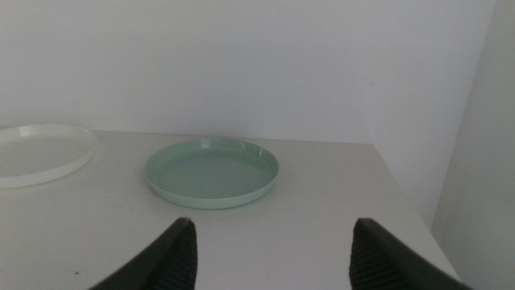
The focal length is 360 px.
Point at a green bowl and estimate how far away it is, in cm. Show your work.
Position in the image: (210, 173)
Opposite edges: (146, 174), (277, 174)
Size in the image = 277 - 146 = 131 px
Actual size ≈ 18.1 cm
Depth = focal length * actual size / size in the image = 360 * 18.1 / 131 = 49.7 cm
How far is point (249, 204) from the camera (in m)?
0.457
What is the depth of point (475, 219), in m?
0.568
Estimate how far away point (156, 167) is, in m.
0.522
